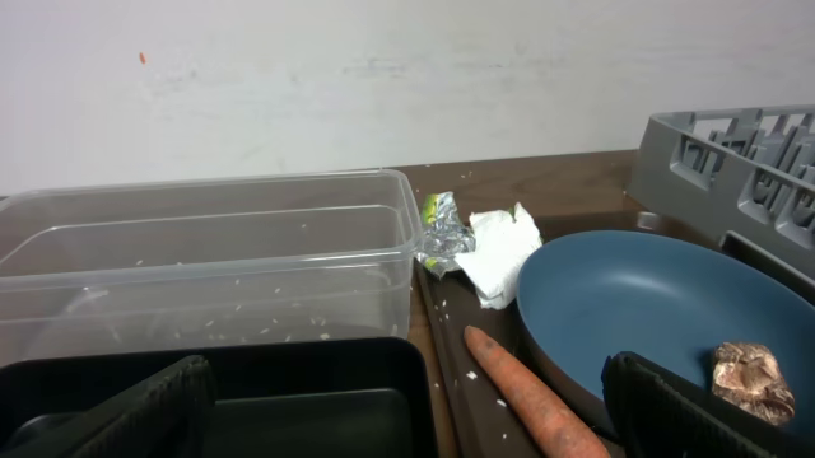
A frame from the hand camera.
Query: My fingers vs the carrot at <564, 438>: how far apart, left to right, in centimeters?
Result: right: 8.4 centimetres
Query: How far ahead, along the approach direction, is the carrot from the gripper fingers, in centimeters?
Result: 8.0 centimetres
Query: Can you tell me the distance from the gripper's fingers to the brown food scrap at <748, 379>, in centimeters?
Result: 28.1 centimetres
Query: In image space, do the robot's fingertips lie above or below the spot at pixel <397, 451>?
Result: above
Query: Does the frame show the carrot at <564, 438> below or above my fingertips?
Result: below
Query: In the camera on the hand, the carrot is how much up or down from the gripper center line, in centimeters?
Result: down: 12.8 centimetres
